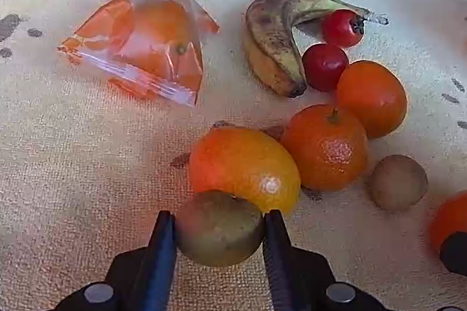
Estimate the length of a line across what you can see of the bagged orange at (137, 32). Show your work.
Actual size: about 6.0 cm
Edge pixels: (96, 10), (202, 66)
Apparent size = sqrt((202 - 96)^2 + (66 - 10)^2) = 120 px
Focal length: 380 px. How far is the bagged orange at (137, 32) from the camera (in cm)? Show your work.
Distance = focal length * actual size / apparent size = 380 * 6.0 / 120 = 19.0 cm
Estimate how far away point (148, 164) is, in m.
0.171
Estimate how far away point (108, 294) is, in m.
0.076
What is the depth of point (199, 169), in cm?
14.2
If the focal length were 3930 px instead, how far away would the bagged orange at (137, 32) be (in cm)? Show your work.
Distance = focal length * actual size / apparent size = 3930 * 6.0 / 120 = 196.5 cm
